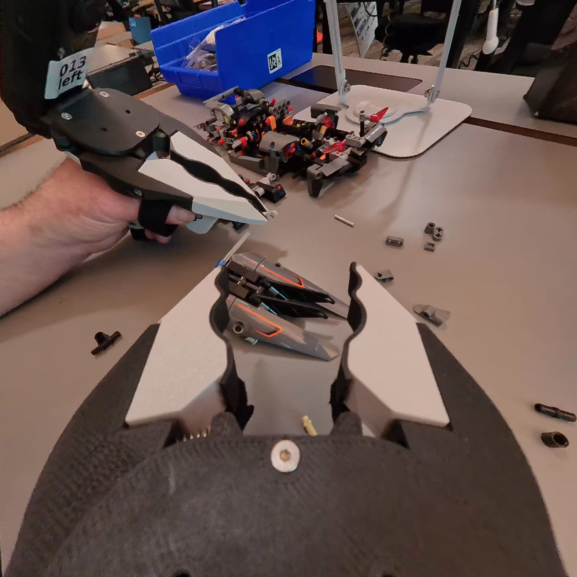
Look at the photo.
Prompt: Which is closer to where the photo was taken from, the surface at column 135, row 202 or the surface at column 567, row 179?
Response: surface at column 135, row 202

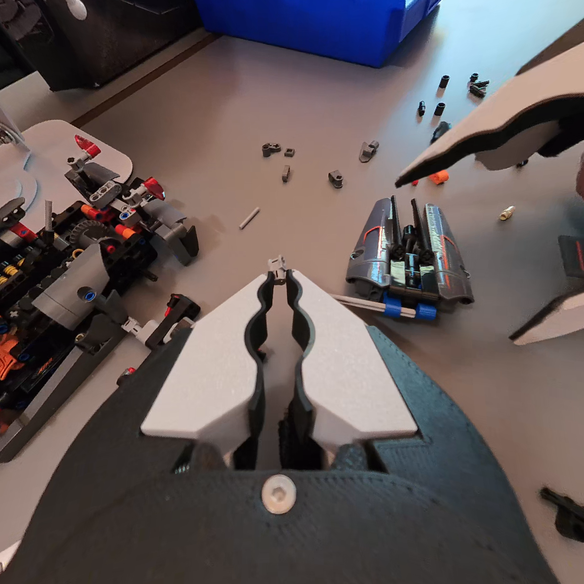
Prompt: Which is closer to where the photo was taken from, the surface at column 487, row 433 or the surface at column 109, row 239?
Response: surface at column 487, row 433

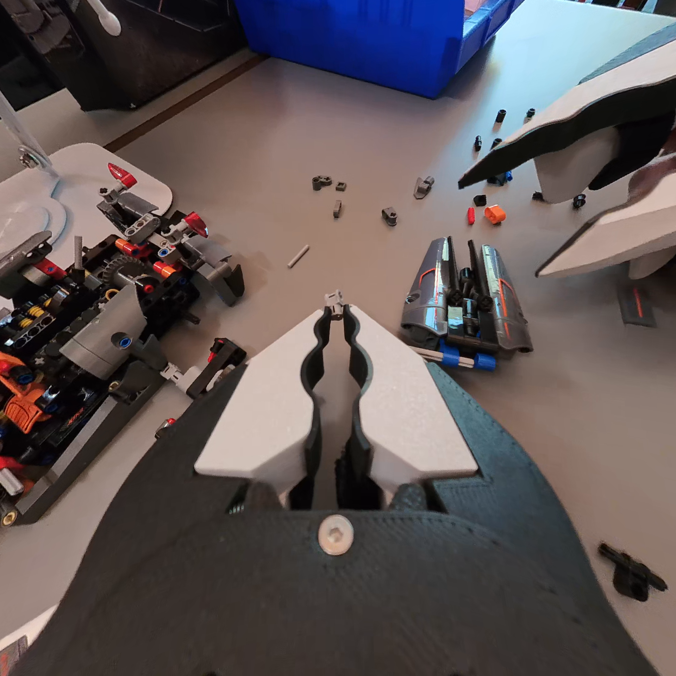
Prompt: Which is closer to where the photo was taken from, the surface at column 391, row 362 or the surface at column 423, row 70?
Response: surface at column 391, row 362

